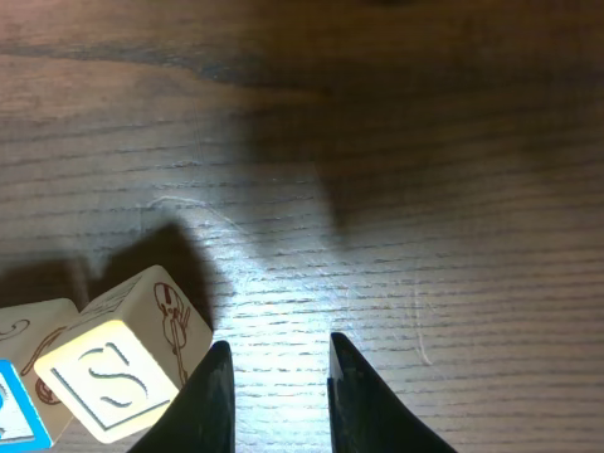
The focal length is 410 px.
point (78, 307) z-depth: 12 cm
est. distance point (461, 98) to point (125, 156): 9 cm
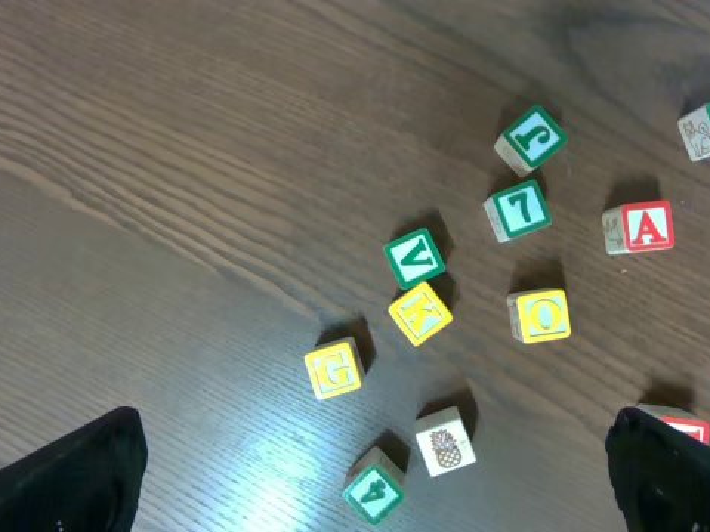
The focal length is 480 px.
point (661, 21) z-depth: 32 cm
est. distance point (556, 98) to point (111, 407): 38 cm
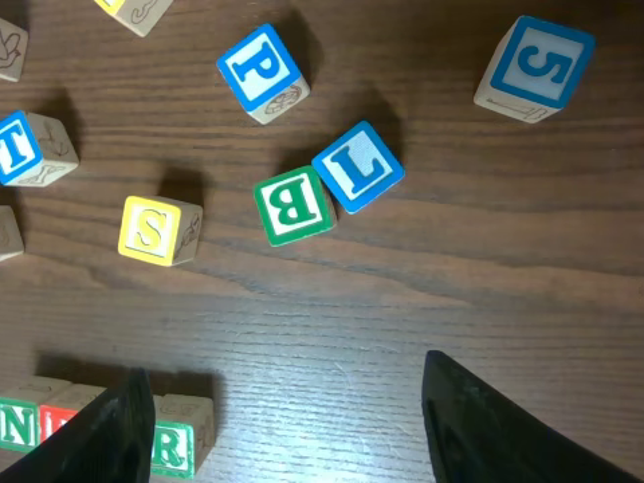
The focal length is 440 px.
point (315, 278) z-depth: 23 cm
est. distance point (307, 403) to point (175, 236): 11 cm
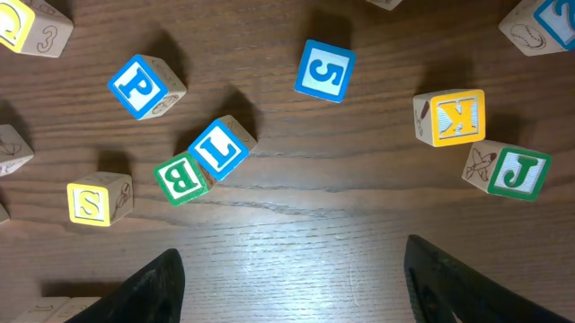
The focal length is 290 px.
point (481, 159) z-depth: 19 cm
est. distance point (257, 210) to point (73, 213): 13 cm
